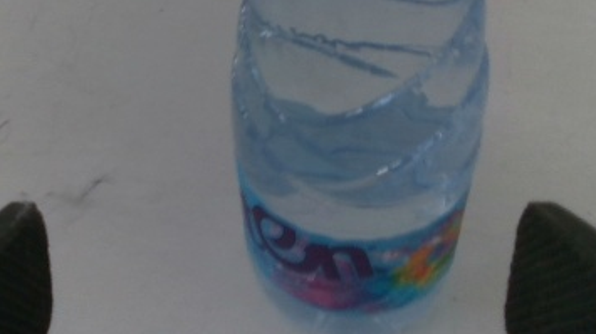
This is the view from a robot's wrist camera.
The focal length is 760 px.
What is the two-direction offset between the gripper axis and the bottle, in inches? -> 0.8 inches to the right, then 0.5 inches up
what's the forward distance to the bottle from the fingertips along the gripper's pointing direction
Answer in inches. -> roughly 2.1 inches
